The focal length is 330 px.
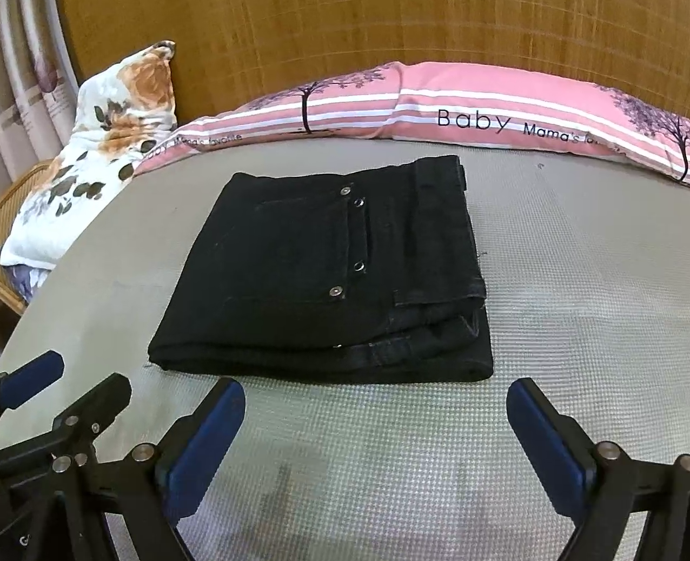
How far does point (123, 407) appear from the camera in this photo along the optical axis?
13.6 centimetres

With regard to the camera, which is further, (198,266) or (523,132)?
(523,132)

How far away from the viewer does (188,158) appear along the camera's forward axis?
55.1 cm

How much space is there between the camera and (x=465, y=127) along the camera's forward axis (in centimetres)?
37.9

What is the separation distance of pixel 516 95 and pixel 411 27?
0.823ft

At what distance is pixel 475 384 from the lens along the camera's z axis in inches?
7.81

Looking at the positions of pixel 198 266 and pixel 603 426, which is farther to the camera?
pixel 198 266

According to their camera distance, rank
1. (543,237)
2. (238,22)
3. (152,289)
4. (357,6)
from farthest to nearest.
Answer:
(238,22), (357,6), (152,289), (543,237)

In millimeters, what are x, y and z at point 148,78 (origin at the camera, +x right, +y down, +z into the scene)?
(-472, -469, 574)

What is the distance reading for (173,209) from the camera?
0.429 m

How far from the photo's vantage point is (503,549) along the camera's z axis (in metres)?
0.124

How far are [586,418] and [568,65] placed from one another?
22.09 inches

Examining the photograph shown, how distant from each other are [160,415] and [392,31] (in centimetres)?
63.4

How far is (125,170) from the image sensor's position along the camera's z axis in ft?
1.930

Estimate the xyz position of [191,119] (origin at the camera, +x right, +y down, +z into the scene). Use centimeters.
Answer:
(-39.0, -39.7, 70.1)

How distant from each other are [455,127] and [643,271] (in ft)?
0.944

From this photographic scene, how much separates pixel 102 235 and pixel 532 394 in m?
0.592

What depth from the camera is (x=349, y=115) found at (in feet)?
1.392

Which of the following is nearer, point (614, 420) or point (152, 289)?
point (614, 420)

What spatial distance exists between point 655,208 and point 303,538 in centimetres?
49.5

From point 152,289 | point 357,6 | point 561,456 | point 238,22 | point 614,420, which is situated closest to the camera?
point 561,456

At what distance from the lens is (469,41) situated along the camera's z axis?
0.432m

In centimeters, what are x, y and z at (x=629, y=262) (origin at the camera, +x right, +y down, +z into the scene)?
(27.0, -1.8, 23.3)
